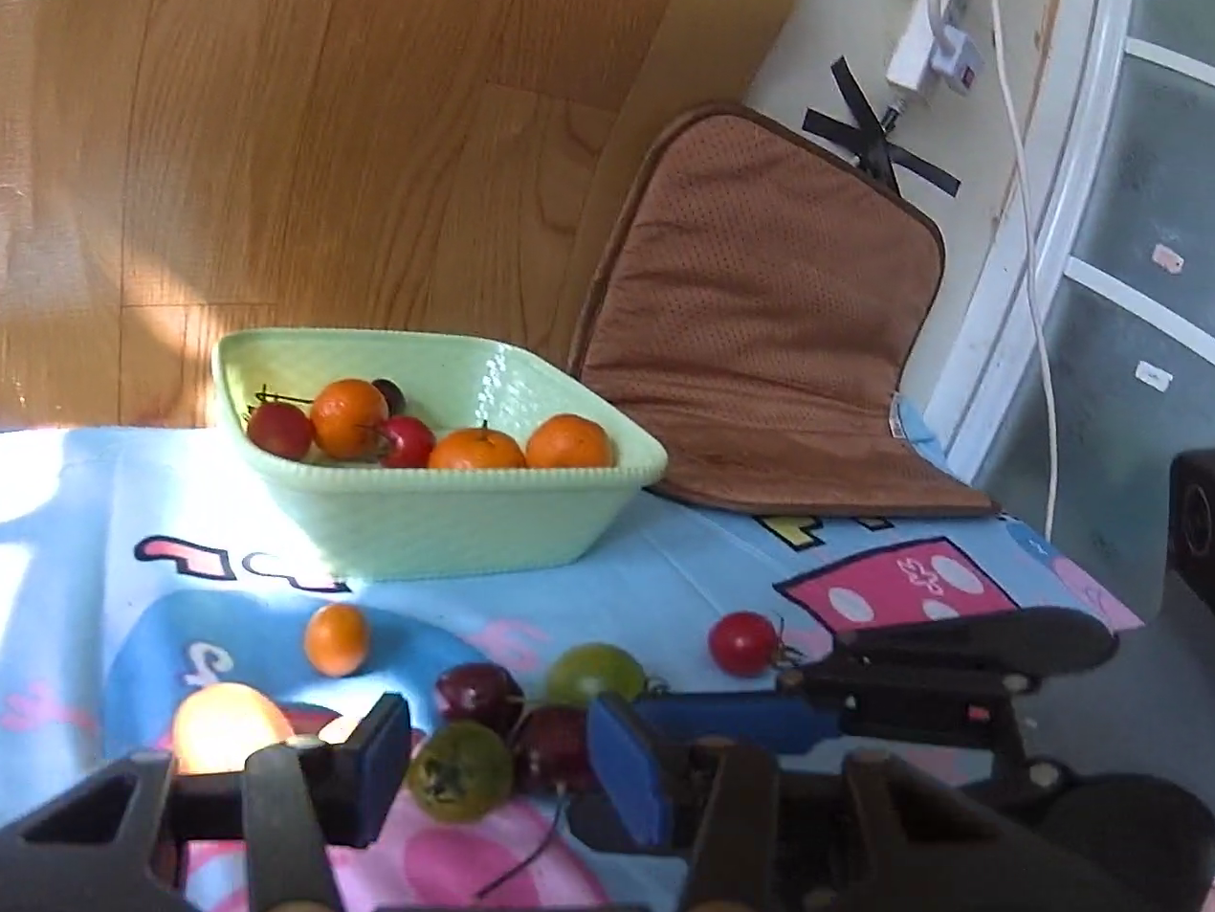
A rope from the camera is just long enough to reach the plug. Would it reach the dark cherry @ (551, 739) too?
yes
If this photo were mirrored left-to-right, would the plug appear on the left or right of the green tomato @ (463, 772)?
left
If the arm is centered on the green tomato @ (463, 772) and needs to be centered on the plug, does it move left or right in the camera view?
right
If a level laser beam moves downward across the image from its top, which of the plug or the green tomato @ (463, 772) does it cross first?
the plug
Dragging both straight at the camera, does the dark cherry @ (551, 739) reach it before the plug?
yes
